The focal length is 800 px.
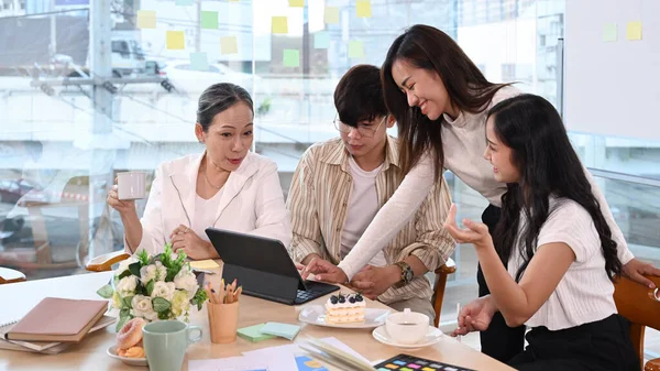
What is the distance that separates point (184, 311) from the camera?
1748mm

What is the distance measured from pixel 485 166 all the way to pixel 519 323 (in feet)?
2.21

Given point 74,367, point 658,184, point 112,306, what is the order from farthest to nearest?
point 658,184
point 112,306
point 74,367

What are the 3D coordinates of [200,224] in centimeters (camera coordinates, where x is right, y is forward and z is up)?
(-44, 276, -13)

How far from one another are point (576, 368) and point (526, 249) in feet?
1.15

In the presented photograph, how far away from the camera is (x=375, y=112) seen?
275 cm

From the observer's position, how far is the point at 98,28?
12.4 ft

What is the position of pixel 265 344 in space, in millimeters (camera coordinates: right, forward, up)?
(-144, 1801, -355)

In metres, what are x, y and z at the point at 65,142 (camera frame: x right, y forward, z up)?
(-1.26, 3.81, 0.20)

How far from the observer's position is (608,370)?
1995mm

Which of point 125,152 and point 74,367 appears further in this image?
point 125,152

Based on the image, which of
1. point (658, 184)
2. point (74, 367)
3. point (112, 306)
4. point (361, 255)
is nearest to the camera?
point (74, 367)

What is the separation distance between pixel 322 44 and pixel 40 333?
2691mm

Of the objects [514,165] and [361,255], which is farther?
[361,255]

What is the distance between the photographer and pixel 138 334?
169cm

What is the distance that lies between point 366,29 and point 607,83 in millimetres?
1257

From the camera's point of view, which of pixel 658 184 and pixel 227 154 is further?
pixel 658 184

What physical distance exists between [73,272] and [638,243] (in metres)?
3.00

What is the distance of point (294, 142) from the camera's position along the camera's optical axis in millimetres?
4242

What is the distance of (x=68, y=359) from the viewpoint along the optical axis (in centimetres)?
172

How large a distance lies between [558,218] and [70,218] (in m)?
2.59

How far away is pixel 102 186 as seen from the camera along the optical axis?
3.91m

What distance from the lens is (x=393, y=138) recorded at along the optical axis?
3004mm
